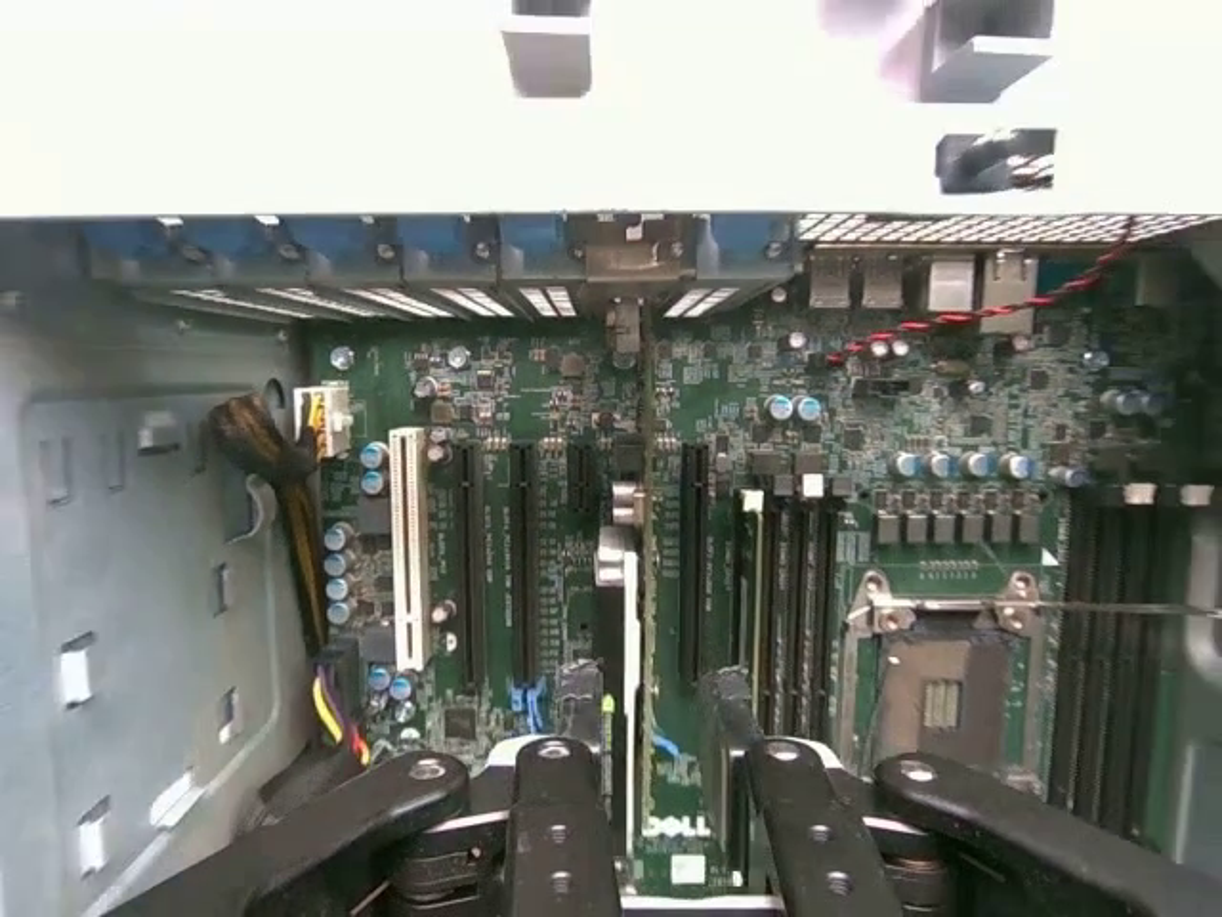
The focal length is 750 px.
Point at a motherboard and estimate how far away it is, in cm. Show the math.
Position in the image: (842, 495)
Edges: (332, 631), (1088, 540)
Size in the image = √((1088 - 332)² + (631 - 540)²) = 761 px
Actual size ≈ 28.3 cm
Depth = focal length · actual size / size in the image = 750 · 28.3 / 761 = 27.9 cm
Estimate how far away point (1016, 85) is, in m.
0.26
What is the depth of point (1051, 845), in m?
0.08
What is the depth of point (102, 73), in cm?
11.3
